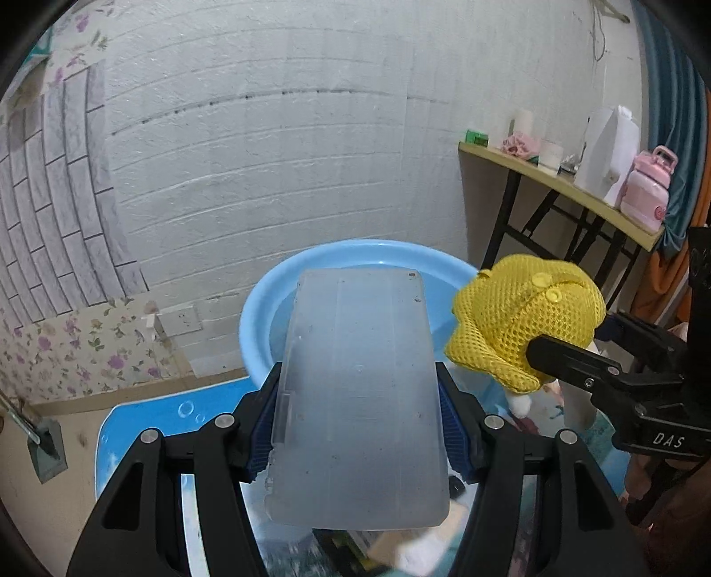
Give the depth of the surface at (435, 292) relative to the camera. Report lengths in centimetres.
31.8 cm.

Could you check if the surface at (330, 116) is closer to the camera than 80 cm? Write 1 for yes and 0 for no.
1

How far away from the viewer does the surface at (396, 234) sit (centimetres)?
78.0 cm.

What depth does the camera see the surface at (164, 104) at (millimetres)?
330 mm.

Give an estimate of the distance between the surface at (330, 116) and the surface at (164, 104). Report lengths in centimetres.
36.3 cm.

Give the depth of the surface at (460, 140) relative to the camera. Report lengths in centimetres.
65.8 cm.

